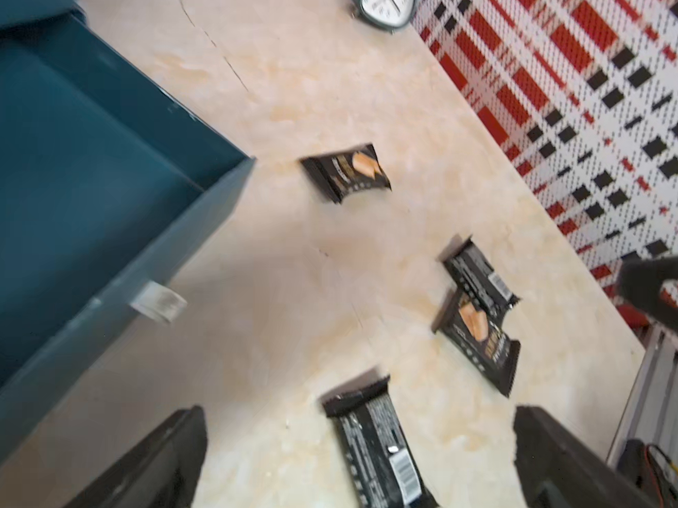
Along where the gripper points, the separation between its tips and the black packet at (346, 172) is 24 centimetres.
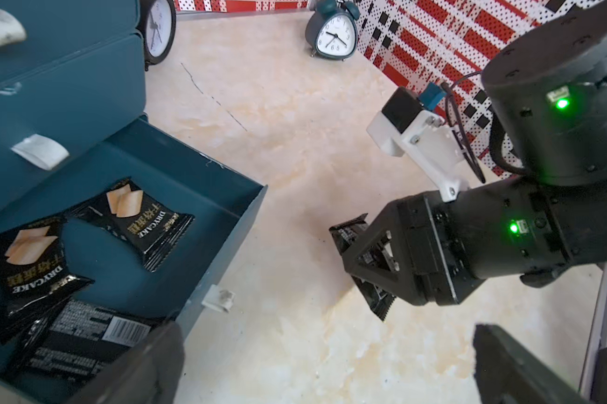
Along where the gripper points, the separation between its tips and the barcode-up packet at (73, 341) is 8 centimetres.
